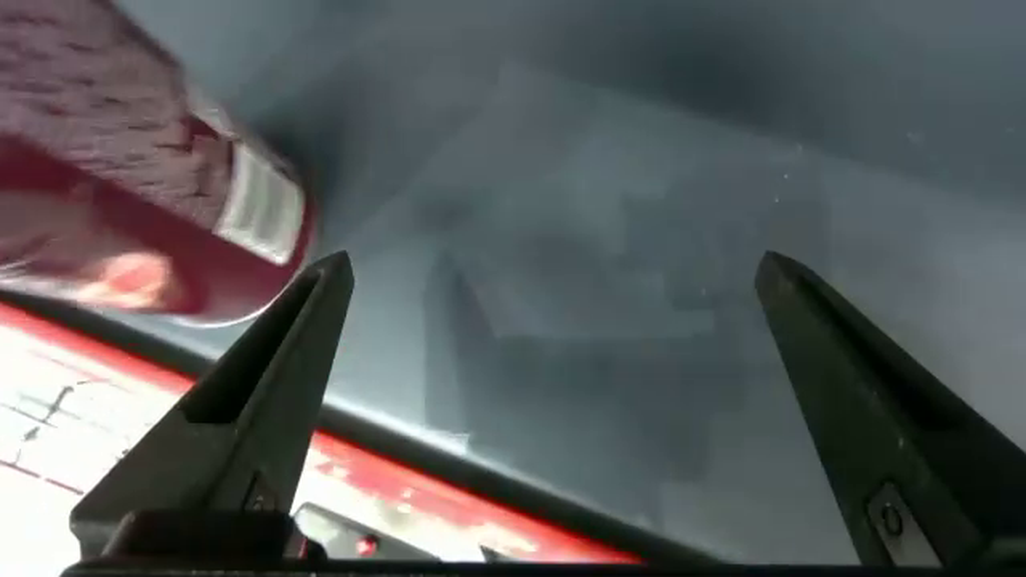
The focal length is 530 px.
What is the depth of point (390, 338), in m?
0.177
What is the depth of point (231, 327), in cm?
18.2
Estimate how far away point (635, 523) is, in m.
0.161
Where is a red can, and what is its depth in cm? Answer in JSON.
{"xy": [157, 213], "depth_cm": 12.6}
